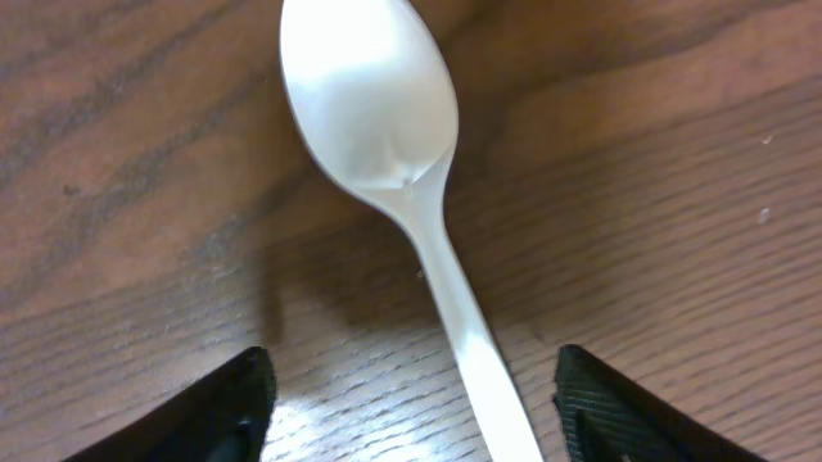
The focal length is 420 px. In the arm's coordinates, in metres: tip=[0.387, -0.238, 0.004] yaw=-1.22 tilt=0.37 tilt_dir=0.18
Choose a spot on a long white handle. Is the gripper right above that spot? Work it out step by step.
Long white handle: at (489, 385)
Going straight down, the gripper lands at: (403, 358)
Offset right in the image ≈ 0.023 m
Offset up in the image ≈ -0.007 m
Image right, in the arm's axes = (cos(yaw), sin(yaw)) = (cos(-1.22), sin(-1.22)) = (0.344, -0.939)
Image up, in the arm's axes = (-sin(yaw), cos(yaw)) = (0.939, 0.344)
Move = offset right × image right + offset up × image up = 0.023 × (0.344, -0.939) + (-0.007) × (0.939, 0.344) = (0.001, -0.024) m
Target = tip + move = (0.387, -0.238) + (0.001, -0.024) = (0.388, -0.262) m
Length of the move = √(0.001² + (-0.024)²) = 0.024 m
Lined up (within 0.02 m)? 0.024 ≥ 0.02, so no
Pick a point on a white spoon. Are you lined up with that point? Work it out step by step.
White spoon: at (373, 98)
Going straight down, the gripper lands at: (403, 358)
Offset right in the image ≈ -0.007 m
Offset up in the image ≈ 0.064 m
Image right, in the arm's axes = (cos(yaw), sin(yaw)) = (cos(-1.22), sin(-1.22)) = (0.344, -0.939)
Image up, in the arm's axes = (-sin(yaw), cos(yaw)) = (0.939, 0.344)
Move = offset right × image right + offset up × image up = -0.007 × (0.344, -0.939) + 0.064 × (0.939, 0.344) = (0.058, 0.029) m
Target = tip + move = (0.387, -0.238) + (0.058, 0.029) = (0.445, -0.209) m
Length of the move = √(0.058² + 0.029²) = 0.065 m
Lined up (within 0.02 m)? 0.065 ≥ 0.02, so no
